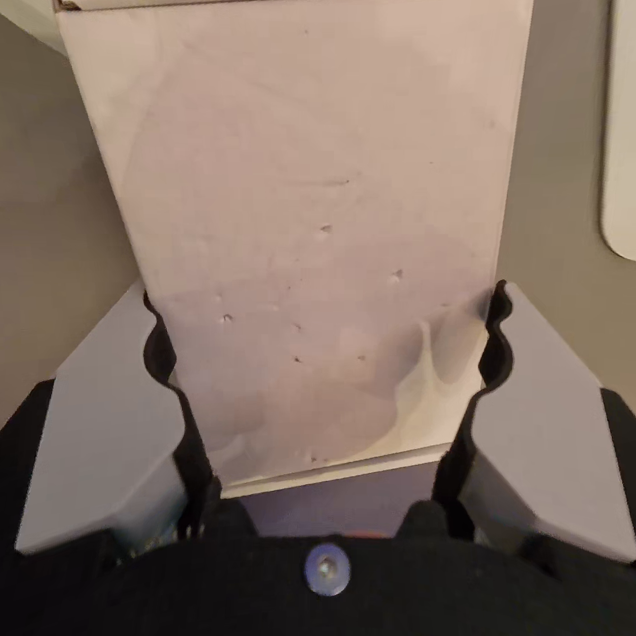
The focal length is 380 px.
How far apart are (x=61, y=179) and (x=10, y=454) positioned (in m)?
0.145

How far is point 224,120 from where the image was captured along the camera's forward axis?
89 mm

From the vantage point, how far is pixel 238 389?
4.90 inches

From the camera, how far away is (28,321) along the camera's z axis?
0.631ft

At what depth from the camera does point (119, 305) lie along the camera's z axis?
109 millimetres

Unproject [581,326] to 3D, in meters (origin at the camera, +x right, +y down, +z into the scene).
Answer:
(0.154, 0.005, 0.220)

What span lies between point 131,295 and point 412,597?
10.1 centimetres

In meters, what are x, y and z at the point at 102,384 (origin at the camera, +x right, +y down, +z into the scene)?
(-0.046, 0.014, 0.084)

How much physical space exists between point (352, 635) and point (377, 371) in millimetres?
87

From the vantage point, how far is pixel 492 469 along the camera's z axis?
66mm

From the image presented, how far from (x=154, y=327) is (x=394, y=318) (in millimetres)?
69

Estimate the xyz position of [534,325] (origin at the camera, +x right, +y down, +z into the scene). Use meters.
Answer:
(0.058, 0.002, 0.100)

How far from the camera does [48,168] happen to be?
0.169 metres

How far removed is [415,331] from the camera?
12.3 cm

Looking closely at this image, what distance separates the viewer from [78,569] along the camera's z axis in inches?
2.16

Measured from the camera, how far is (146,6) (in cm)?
7.7
